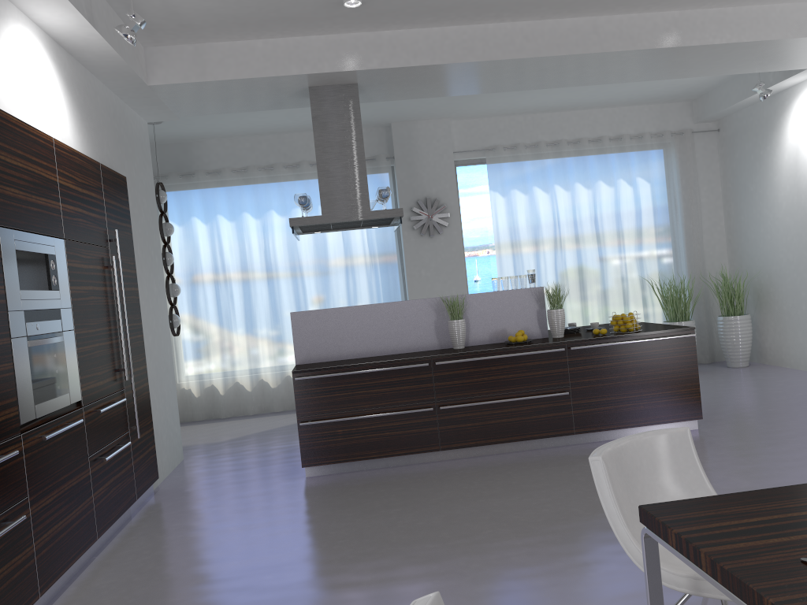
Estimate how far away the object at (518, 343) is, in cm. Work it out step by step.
Opposite edges: (507, 342), (531, 341)
True size ~ 19.9 cm
Apparent size = sqrt((531 - 507)**2 + (342 - 341)**2) = 24 px
Focal length ~ 700 px
Depth = focal length * true size / apparent size = 700 * 19.9 / 24 = 580.4 cm
